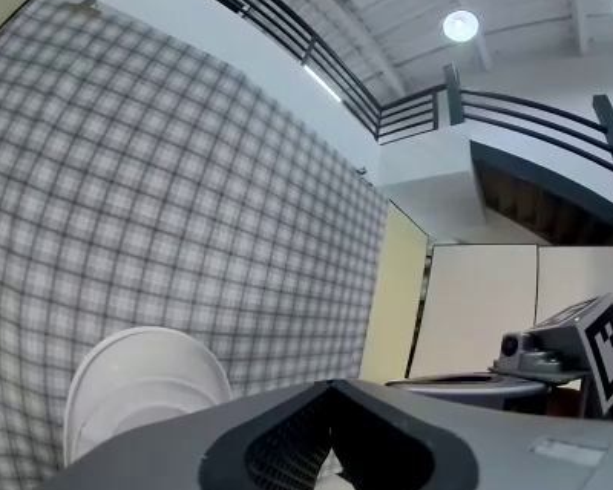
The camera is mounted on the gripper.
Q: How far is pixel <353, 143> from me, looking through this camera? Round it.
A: 2.2 metres
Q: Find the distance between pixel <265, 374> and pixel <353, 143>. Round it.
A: 2.2 metres
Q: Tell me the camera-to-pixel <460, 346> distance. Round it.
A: 1.5 metres
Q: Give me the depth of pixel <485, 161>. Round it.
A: 1.8 metres
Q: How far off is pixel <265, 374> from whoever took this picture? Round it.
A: 0.8 metres
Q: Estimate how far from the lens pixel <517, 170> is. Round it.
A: 1.6 metres
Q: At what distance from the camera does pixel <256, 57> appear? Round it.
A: 1.5 metres
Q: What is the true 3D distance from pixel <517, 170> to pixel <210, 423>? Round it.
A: 2.6 metres
